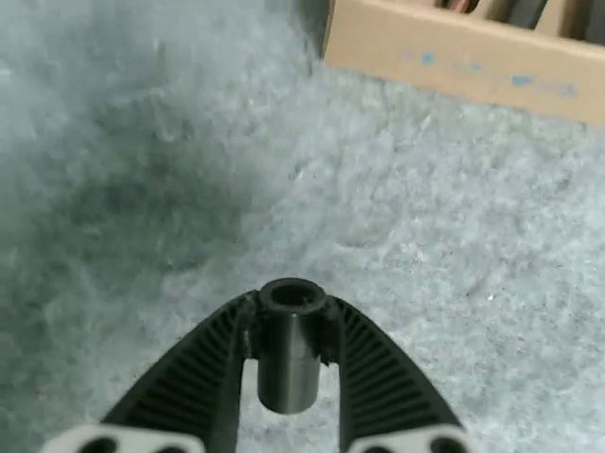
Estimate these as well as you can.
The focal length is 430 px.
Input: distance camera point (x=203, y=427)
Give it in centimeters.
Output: 7.9 centimeters
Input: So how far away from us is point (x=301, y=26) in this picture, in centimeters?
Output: 22.1 centimeters
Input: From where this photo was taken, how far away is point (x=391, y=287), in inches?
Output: 7.8 inches
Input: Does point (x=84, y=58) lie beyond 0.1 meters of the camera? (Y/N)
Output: Y
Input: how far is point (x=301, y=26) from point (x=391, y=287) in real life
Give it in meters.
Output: 0.141 meters
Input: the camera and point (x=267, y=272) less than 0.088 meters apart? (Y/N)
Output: N
